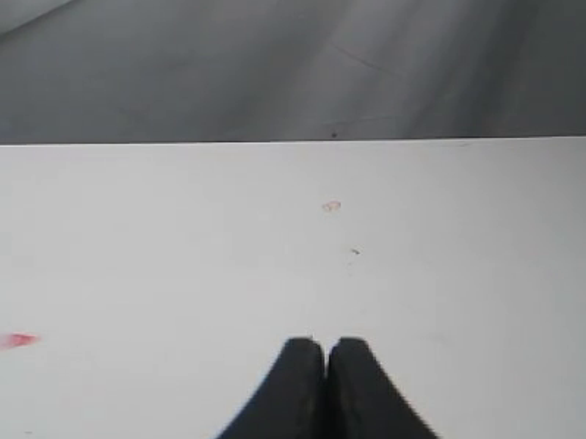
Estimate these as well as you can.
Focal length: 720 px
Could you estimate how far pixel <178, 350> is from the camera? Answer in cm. Pixel <178, 350> sits about 43.3 centimeters away.
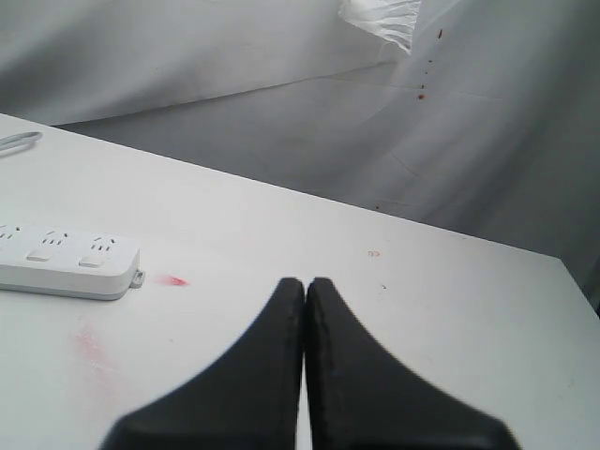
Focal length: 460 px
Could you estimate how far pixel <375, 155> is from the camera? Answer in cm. Pixel <375, 155> sits about 96.8 centimeters away.
